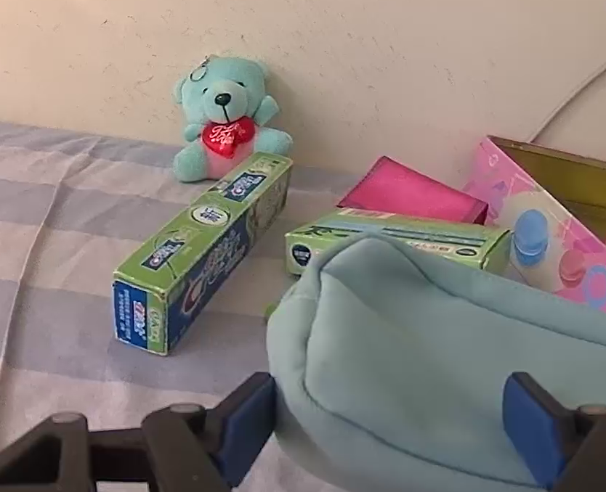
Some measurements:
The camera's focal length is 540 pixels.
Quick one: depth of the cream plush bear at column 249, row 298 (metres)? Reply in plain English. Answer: I can't answer that: there isn't a cream plush bear in the photo.
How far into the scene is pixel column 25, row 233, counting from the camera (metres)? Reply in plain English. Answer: Pixel column 25, row 233 is at a depth of 0.323 m.
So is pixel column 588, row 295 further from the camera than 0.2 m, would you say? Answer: Yes.
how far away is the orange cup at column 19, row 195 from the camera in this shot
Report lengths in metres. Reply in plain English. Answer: The camera can't see the orange cup from here.
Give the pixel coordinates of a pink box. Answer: column 413, row 191
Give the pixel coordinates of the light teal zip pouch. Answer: column 423, row 342
